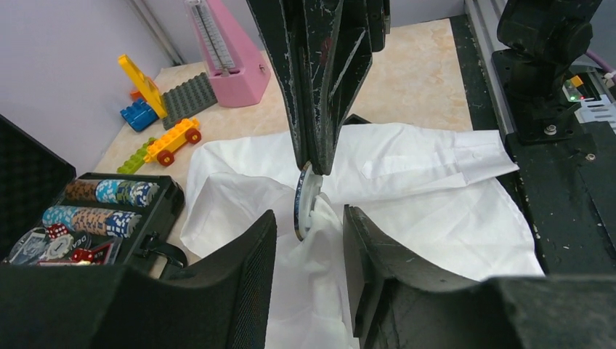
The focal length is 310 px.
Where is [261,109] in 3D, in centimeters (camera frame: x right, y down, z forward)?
(-10.0, -12.6, 60.6)

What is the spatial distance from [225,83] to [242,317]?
1.926 ft

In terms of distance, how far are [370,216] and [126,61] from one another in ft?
1.780

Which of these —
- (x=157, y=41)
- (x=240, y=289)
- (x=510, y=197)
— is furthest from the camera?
(x=157, y=41)

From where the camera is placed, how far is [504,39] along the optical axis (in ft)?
1.260

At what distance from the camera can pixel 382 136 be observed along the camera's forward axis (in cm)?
45.7

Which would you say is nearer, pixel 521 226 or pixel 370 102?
pixel 521 226

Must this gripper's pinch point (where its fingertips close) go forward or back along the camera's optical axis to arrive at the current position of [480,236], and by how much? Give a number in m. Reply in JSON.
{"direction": "forward", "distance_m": 0.202}

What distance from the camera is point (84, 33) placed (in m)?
0.638

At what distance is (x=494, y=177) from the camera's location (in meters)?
0.385

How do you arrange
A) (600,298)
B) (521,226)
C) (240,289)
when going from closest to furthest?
1. (600,298)
2. (240,289)
3. (521,226)

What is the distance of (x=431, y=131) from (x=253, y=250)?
1.356 feet

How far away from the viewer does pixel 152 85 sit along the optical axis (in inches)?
27.38

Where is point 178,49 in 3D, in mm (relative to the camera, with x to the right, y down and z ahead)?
(-368, -340, 851)

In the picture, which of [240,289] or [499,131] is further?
[499,131]

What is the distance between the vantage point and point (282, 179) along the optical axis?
465 millimetres

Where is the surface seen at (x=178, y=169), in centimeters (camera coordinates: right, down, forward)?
(-24.4, -1.0, 56.6)

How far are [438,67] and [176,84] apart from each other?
0.588 metres

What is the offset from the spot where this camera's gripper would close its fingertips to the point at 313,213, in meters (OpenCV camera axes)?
(0.000, 0.000, 0.007)

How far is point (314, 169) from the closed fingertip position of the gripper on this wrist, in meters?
0.025

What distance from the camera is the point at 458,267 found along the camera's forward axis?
34.0 cm

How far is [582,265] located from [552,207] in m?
0.068

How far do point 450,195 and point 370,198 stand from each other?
100 millimetres

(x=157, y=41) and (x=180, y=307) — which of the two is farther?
(x=157, y=41)

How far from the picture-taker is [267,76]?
651mm

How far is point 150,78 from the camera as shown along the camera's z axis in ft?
2.483

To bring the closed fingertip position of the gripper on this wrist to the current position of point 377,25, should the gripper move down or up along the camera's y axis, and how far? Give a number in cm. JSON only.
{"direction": "up", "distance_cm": 10.0}
